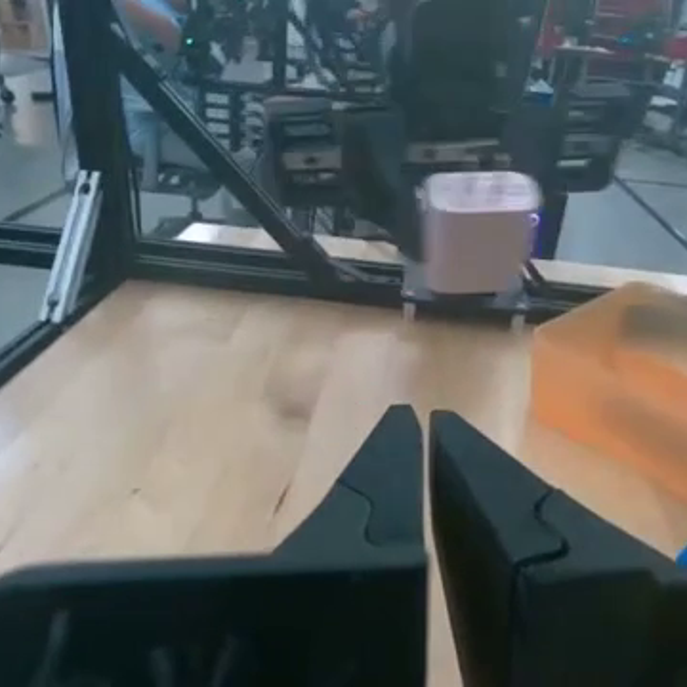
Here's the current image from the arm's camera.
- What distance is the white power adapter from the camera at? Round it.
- The depth is 25 cm.
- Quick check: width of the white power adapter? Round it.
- That'd be about 4 cm.
